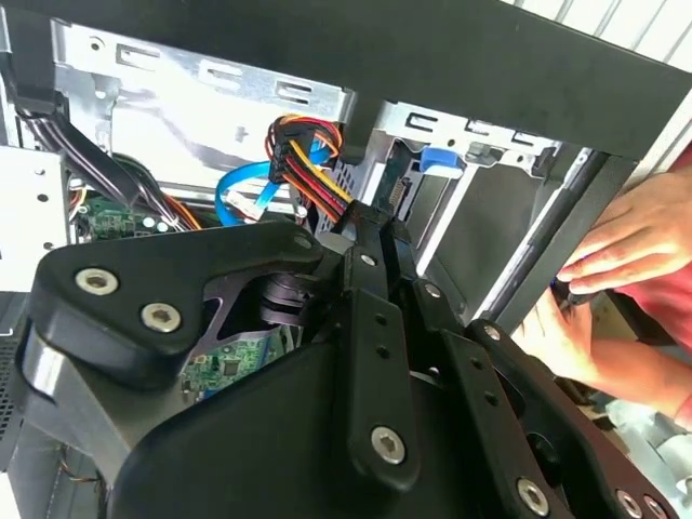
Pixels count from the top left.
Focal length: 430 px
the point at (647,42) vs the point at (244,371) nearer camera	The point at (647,42).
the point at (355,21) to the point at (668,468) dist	254.2 cm.
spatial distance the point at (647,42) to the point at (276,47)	36.3 cm.
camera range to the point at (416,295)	12.1 cm.
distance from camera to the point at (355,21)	12.2 cm.
